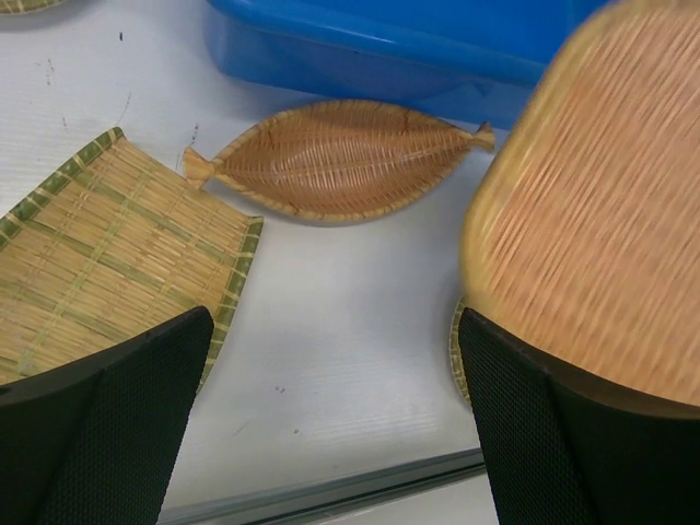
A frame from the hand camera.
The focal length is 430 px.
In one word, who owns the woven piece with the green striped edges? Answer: Unknown
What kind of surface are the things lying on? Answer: They are on a white surface with some small dark marks and scratches.
Tell me the distance from the viewpoint to point [407, 103]. [millimetres] Tell me briefly. Answer: About 399 millimetres.
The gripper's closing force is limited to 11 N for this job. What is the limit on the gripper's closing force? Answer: The closing force is limited to 11 N.
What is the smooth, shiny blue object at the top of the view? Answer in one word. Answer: Bin
